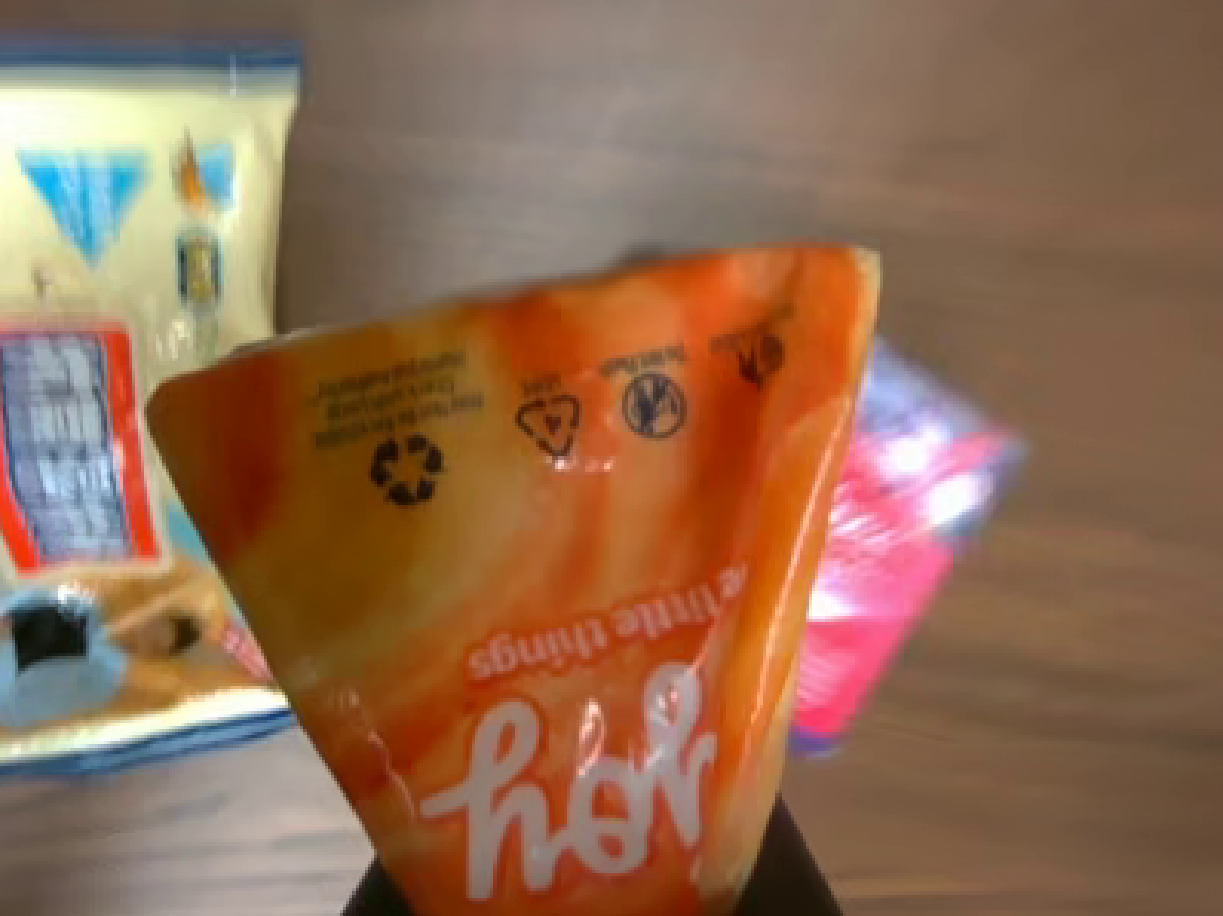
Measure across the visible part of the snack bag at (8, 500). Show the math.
Physical size ~ 21.1 cm
Opposite edges: (3, 769), (17, 44)
Size in the image = sqrt((17 - 3)**2 + (769 - 44)**2) = 725 px
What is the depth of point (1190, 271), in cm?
37.1
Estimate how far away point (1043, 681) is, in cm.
41.3
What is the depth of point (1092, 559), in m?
0.400
